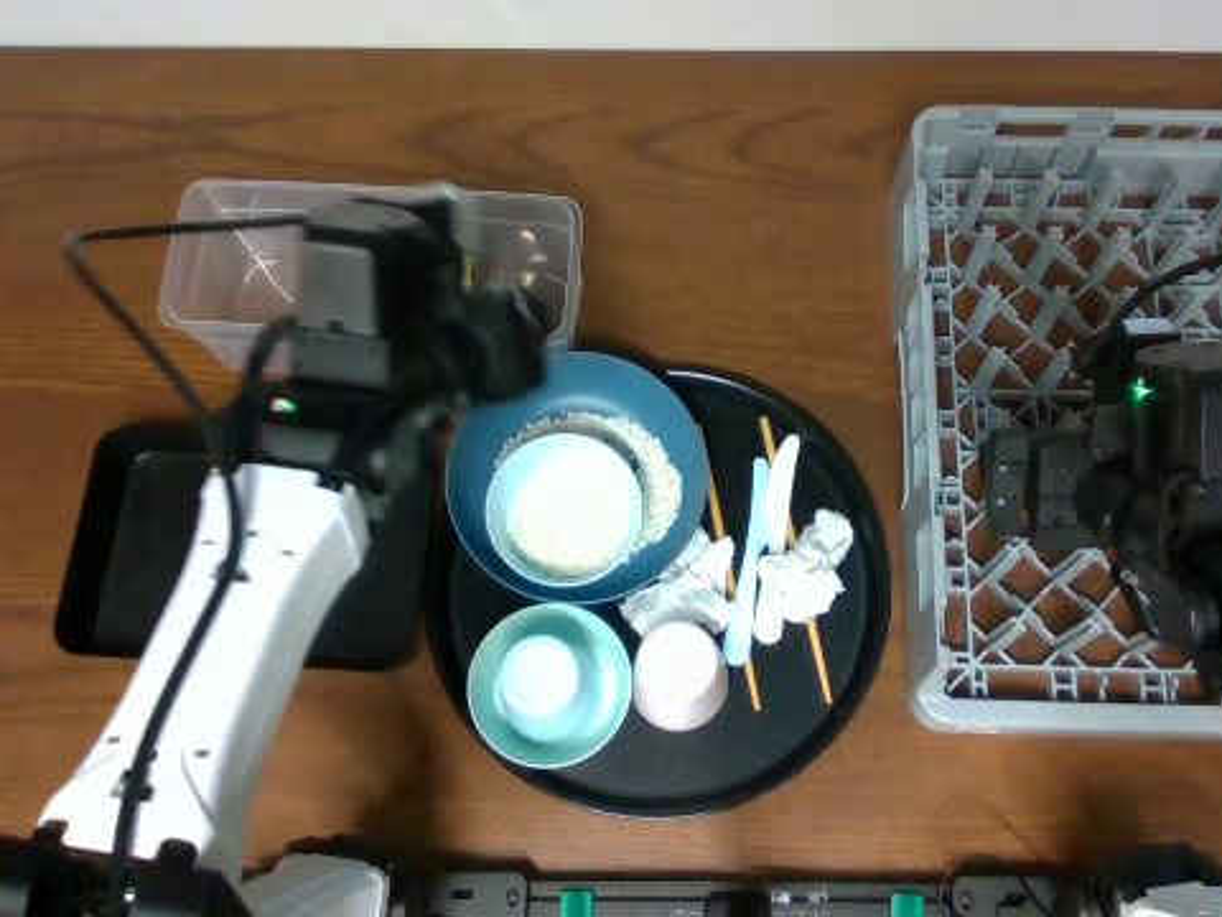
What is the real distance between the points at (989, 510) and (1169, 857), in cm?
24.1
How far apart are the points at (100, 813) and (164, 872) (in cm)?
3.6
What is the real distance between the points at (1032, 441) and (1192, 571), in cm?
16.7
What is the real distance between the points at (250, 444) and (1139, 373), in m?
0.421
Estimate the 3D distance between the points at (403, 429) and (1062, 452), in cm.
36.4
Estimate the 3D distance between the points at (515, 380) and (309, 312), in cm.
14.9
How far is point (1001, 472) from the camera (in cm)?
68.1
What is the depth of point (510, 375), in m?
0.690
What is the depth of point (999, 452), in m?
0.677
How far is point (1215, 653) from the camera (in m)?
0.511
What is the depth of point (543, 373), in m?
0.714
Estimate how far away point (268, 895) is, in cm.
59.1
